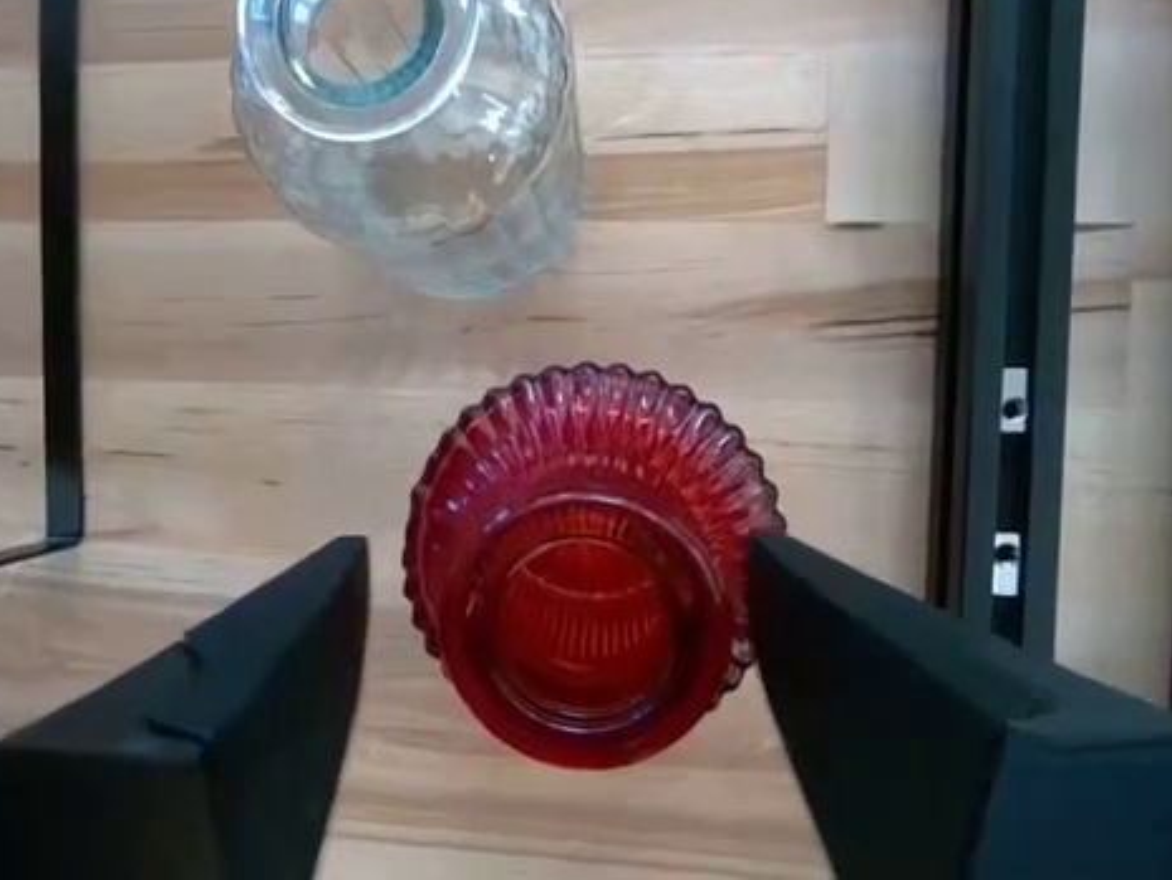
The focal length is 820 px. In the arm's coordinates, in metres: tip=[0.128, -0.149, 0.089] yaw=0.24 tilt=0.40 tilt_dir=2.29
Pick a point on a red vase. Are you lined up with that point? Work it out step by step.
Red vase: pixel (593, 500)
Spot straight below the gripper: (562, 566)
Error right in the picture ~ 0.005 m
Error up in the picture ~ 0.010 m
Picture right, in the arm's axes = (cos(yaw), sin(yaw)) = (cos(0.24), sin(0.24)) = (0.971, 0.238)
Picture up, in the arm's axes = (-sin(yaw), cos(yaw)) = (-0.238, 0.971)
Move = error right * picture right + error up * picture up = 0.005 * (0.971, 0.238) + 0.010 * (-0.238, 0.971) = (0.002, 0.011) m
New position = tip + move = (0.128, -0.149) + (0.002, 0.011) = (0.130, -0.138) m
Distance to move = sqrt(0.002**2 + 0.011**2) = 0.011 m
Lined up (within 0.02 m)? 0.011 < 0.02, so yes
